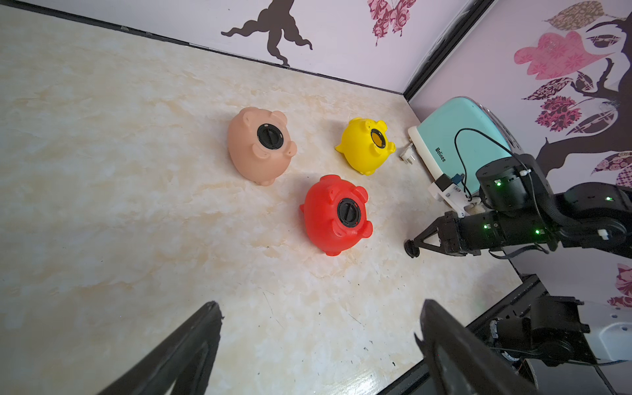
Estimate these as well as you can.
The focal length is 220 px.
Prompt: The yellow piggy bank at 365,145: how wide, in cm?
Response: 11.5cm.

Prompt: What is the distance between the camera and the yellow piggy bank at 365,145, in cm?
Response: 46.4cm.

